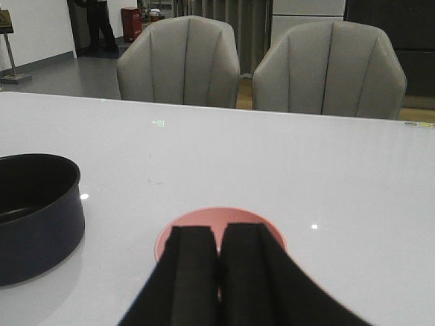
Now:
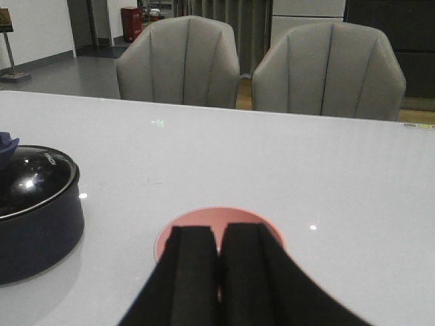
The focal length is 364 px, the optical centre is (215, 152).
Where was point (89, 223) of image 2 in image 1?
[90, 224]
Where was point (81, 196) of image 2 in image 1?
[82, 196]
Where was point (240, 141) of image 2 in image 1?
[241, 140]
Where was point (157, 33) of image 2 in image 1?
[157, 33]
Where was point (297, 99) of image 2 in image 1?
[298, 98]
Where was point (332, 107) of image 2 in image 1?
[333, 106]
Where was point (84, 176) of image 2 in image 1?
[85, 176]
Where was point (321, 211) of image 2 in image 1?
[322, 210]
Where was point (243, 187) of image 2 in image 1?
[243, 187]
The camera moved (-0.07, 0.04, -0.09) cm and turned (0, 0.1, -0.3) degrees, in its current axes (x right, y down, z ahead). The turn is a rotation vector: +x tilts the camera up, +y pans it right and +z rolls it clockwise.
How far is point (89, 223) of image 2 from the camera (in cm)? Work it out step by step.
Match in image 1: (90, 224)
Lens distortion: small
Corrected for the turn = (90, 224) rotated by (0, -0.1, 0.3) degrees = (89, 223)
Disparity in x = 89 − 89 = 0 px, too small to triangulate
Estimated depth ≈ 51.9 cm
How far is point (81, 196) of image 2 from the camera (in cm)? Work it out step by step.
Match in image 1: (82, 196)
Lens distortion: small
Corrected for the turn = (82, 196) rotated by (0, -0.1, 0.3) degrees = (81, 195)
Disparity in y = 195 − 196 = -1 px, too small to triangulate
Estimated depth ≈ 58.4 cm
